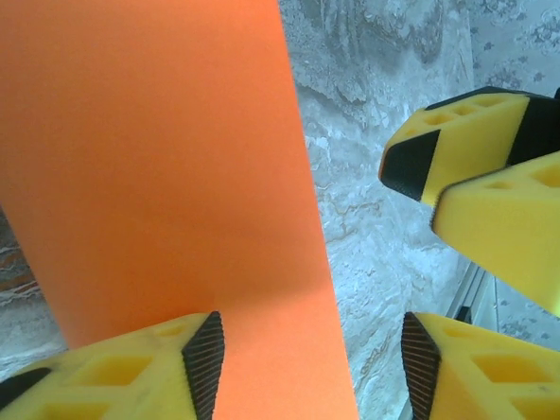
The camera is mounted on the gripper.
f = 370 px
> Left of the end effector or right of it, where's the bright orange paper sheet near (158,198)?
For the bright orange paper sheet near (158,198), it's left.
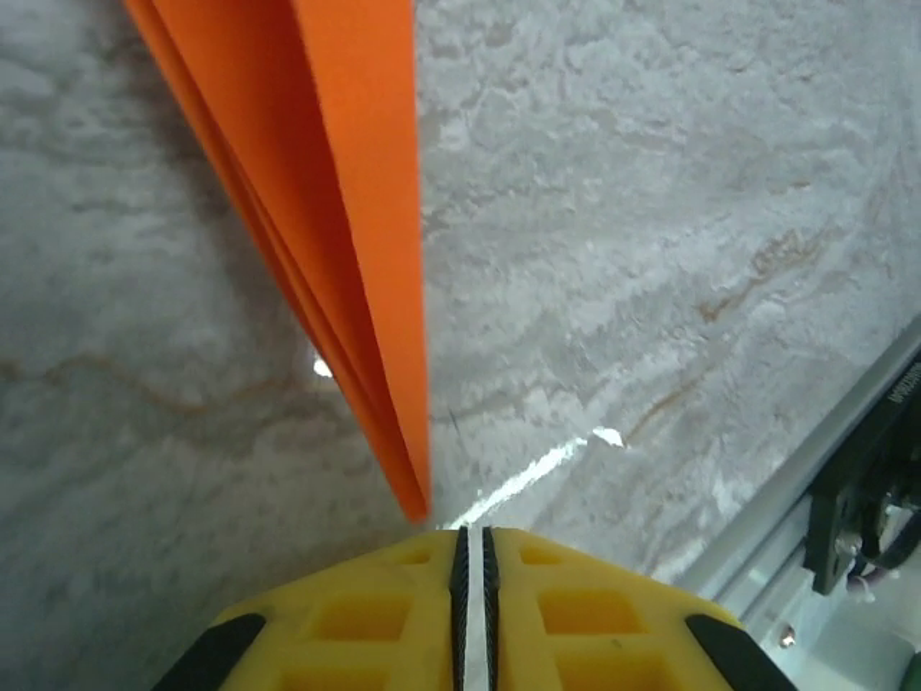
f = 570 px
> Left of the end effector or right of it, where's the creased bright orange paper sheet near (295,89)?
For the creased bright orange paper sheet near (295,89), it's left.
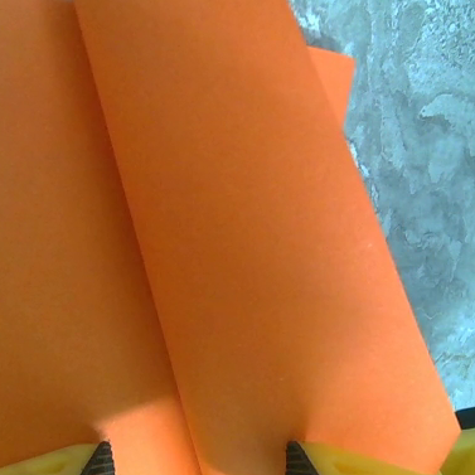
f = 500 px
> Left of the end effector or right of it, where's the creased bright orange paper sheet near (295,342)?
For the creased bright orange paper sheet near (295,342), it's right.
